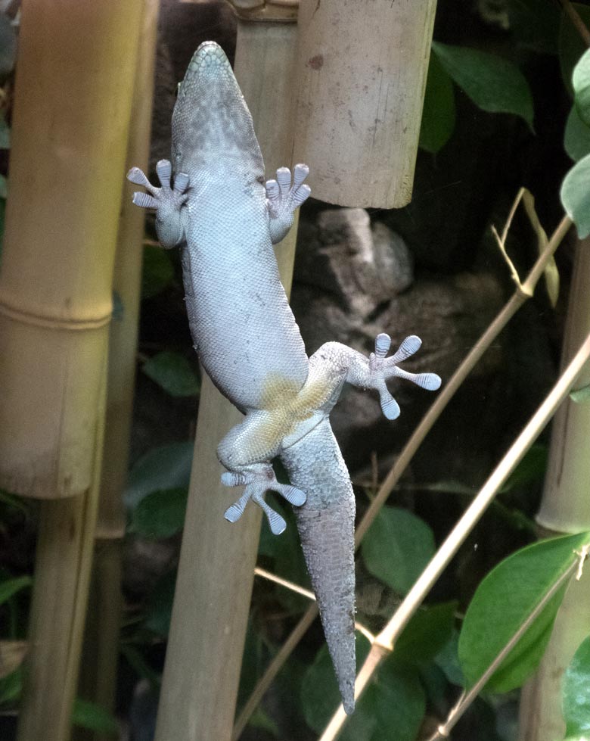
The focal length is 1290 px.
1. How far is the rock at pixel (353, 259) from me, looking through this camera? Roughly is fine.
Measured from the camera, the rock at pixel (353, 259) is 24in away.
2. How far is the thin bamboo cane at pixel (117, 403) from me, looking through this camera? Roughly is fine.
Measured from the camera, the thin bamboo cane at pixel (117, 403) is 24in away.
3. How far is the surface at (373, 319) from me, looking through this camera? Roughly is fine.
Measured from the camera, the surface at (373, 319) is 25in away.
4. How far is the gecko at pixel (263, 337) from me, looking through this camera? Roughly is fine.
Measured from the camera, the gecko at pixel (263, 337) is 16in away.
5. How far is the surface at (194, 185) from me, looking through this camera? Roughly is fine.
Measured from the camera, the surface at (194, 185) is 16in away.
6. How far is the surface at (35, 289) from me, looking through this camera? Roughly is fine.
Measured from the camera, the surface at (35, 289) is 19in away.
